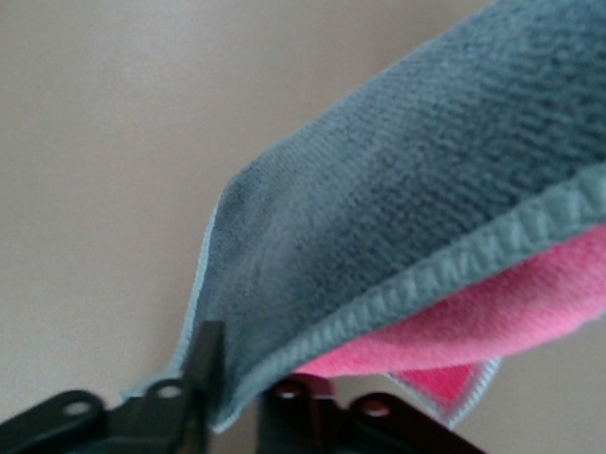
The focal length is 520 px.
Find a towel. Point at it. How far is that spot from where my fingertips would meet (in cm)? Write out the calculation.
Where the fingertips would meet: pixel (242, 351), depth ≈ 16.4 cm
Towel: pixel (497, 191), depth ≈ 10.0 cm
Ahead = object depth - fingertip depth = 10.0 - 16.4 = -6.4 cm
Right of the fingertips ≈ 5.4 cm
Down from the fingertips ≈ -5.5 cm
Straight-line distance = sqrt(ahead^2 + right^2 + down^2) = sqrt((-6.4)^2 + 5.4^2 + (-5.5)^2) = 10.0 cm
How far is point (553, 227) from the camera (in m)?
0.090
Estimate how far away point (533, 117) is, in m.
0.101
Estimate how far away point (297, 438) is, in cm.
9.5
